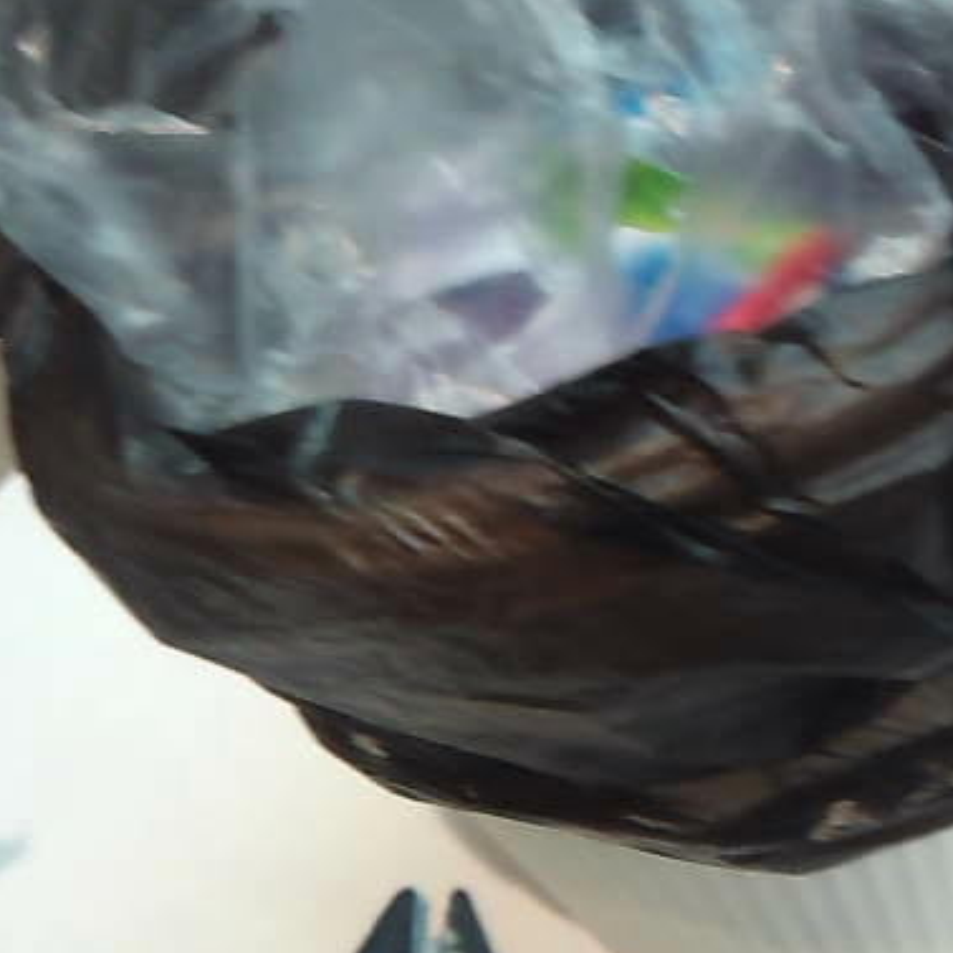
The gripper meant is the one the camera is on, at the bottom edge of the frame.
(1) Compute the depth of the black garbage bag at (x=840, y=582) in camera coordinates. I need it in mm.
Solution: 156mm
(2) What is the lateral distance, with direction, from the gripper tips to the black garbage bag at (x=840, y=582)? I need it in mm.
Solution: 49mm right
